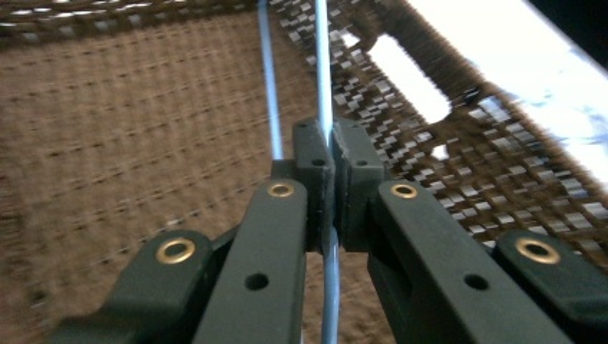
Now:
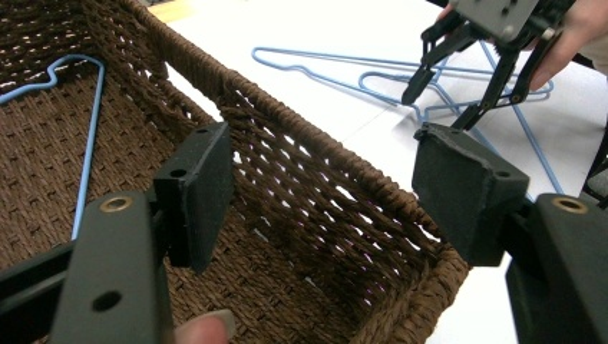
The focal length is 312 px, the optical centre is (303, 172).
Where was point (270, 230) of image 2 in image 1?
hidden
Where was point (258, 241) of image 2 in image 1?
hidden
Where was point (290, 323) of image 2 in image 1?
hidden
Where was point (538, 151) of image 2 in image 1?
out of view
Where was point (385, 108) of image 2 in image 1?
hidden
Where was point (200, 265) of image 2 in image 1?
on the gripper
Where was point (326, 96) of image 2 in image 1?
hidden
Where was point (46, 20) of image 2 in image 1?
out of view
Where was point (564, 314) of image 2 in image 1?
on the gripper
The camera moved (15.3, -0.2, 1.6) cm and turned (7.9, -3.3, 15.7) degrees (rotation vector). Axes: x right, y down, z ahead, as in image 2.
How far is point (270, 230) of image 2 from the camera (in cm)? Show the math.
Same point in image 1: hidden, so can't triangulate
Estimated depth ≈ 22.9 cm
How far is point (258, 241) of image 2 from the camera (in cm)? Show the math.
Same point in image 1: hidden, so can't triangulate
Estimated depth ≈ 22.8 cm
